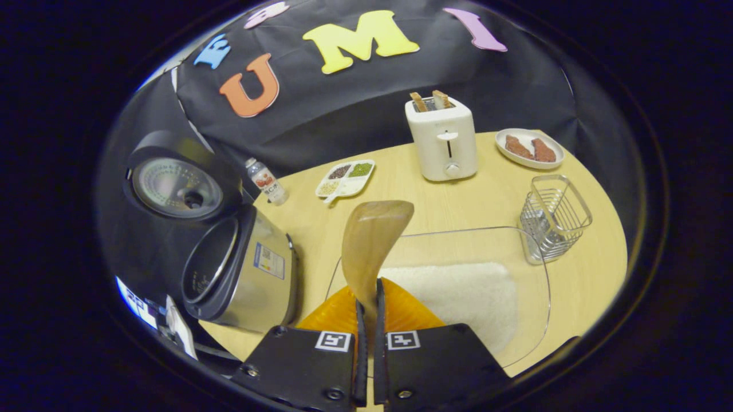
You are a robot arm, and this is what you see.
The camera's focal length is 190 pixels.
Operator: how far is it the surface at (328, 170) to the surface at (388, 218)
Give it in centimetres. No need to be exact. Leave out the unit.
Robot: 57
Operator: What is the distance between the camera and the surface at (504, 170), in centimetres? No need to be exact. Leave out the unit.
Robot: 31
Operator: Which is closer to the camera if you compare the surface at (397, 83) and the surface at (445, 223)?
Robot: surface at (445, 223)
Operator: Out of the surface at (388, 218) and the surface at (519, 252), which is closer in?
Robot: surface at (388, 218)
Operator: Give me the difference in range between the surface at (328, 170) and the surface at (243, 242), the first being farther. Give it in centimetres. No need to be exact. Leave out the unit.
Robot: 43
